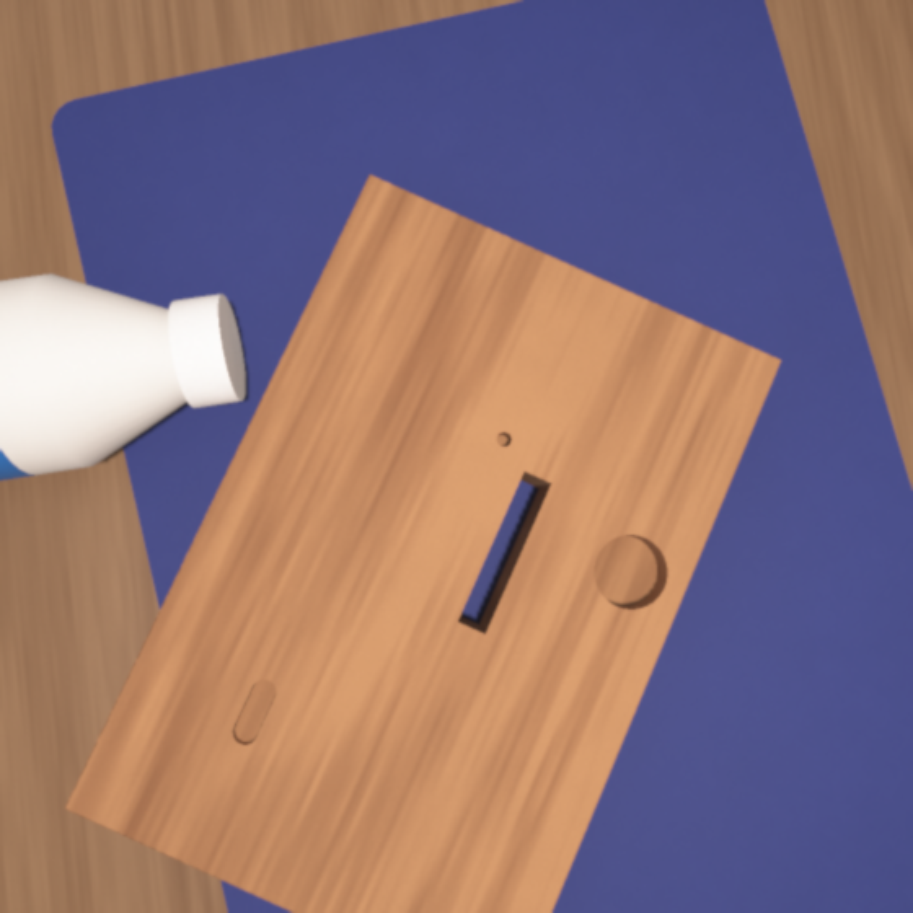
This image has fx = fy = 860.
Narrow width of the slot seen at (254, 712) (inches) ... 0.3
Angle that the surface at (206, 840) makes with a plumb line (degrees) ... 90
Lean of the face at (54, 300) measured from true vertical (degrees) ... 47
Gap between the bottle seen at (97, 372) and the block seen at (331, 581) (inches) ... 0.2
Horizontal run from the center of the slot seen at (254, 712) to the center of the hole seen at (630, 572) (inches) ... 4.3
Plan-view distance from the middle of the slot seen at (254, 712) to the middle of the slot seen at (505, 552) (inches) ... 3.2
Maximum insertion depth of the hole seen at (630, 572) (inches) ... 0.4
